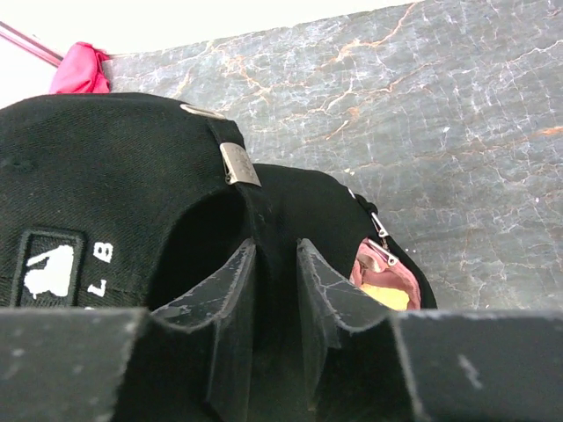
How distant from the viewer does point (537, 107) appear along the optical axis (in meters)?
0.321

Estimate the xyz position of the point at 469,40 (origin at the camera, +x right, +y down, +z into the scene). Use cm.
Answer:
(20.0, -18.2, 36.1)

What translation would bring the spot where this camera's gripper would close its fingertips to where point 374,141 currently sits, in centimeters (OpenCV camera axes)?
(10.7, -9.6, 23.7)

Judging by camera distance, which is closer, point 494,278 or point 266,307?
point 266,307

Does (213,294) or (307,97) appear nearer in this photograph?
(213,294)

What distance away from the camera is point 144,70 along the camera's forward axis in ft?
1.984

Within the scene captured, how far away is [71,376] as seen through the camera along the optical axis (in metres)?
0.031

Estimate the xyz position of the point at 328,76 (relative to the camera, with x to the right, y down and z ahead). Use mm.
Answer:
(59, -170, 431)

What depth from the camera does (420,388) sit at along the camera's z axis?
30mm

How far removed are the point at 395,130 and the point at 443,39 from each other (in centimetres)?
11.3

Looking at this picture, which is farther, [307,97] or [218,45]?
[218,45]

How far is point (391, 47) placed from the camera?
1.311 ft

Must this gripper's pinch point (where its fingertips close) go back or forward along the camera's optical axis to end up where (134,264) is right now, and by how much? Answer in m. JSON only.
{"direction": "back", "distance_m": 0.039}

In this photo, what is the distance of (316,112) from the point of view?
0.428 m

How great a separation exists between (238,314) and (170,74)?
1.921 ft

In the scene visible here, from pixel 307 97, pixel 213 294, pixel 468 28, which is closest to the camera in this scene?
pixel 213 294

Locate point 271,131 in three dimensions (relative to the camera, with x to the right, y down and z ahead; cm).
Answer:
(-1.3, -10.6, 45.3)

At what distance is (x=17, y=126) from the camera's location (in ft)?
0.407

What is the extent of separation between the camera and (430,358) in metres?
0.032

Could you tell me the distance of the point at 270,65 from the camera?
477 millimetres

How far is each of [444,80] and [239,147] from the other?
0.306 meters

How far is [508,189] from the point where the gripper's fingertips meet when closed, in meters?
0.275

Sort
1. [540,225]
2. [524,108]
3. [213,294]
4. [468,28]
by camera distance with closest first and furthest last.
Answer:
[213,294], [540,225], [524,108], [468,28]

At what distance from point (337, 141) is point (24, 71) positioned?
70.7 centimetres

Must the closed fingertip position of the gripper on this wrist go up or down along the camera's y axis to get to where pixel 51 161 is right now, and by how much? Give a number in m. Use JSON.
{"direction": "up", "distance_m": 0.035}

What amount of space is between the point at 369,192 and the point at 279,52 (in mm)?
244

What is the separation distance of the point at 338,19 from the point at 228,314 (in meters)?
0.465
